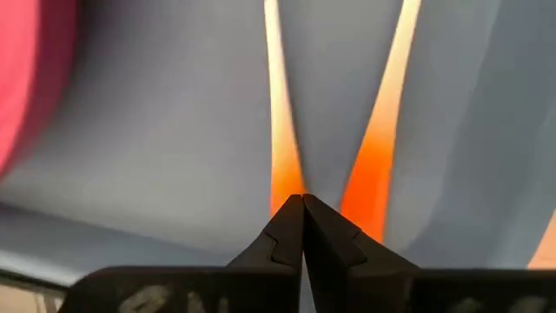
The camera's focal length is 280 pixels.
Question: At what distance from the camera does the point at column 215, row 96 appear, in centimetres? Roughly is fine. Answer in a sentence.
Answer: The distance from the camera to the point at column 215, row 96 is 11 centimetres.

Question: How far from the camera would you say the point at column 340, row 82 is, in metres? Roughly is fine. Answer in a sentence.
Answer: In camera coordinates, the point at column 340, row 82 has a depth of 0.10 metres.

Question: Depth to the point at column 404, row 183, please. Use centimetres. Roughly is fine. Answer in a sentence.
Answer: The depth of the point at column 404, row 183 is 10 centimetres.

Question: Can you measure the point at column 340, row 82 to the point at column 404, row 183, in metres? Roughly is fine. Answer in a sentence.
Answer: In the real scene, the point at column 340, row 82 and the point at column 404, row 183 are separated by 0.04 metres, point to point.

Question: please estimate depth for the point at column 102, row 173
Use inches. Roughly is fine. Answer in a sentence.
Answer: Looking through the camera, the point at column 102, row 173 is about 5 inches away.

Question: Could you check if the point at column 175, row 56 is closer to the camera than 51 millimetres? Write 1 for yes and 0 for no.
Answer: 0

